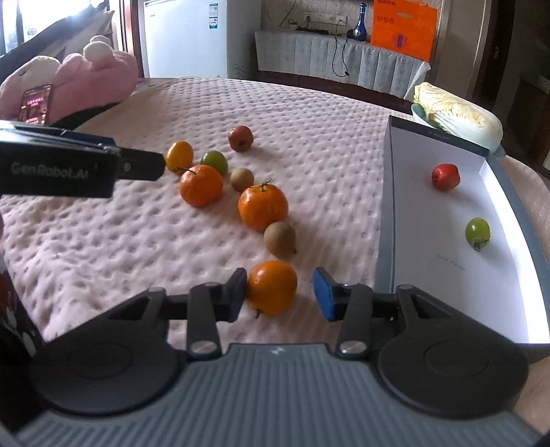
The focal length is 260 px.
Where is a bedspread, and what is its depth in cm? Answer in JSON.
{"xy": [309, 113], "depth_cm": 40.6}
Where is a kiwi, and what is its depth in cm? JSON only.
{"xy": [280, 239], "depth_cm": 18.3}
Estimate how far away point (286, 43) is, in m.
1.54
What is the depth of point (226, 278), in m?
0.18
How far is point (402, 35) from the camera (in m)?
1.19
